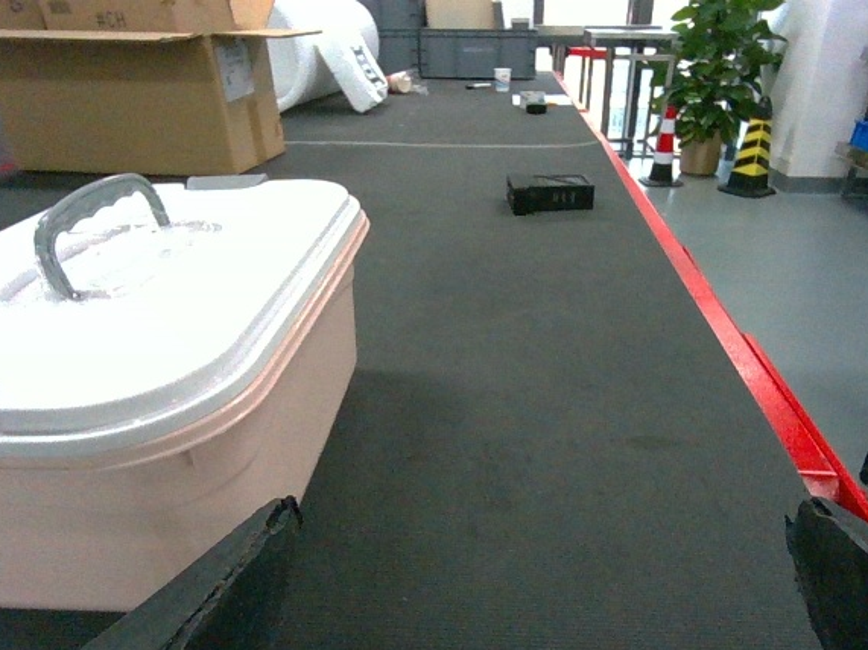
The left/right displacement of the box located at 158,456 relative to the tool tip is one hundred thirty-eight millimetres left.
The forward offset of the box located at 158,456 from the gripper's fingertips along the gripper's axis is one hundred eleven millimetres.
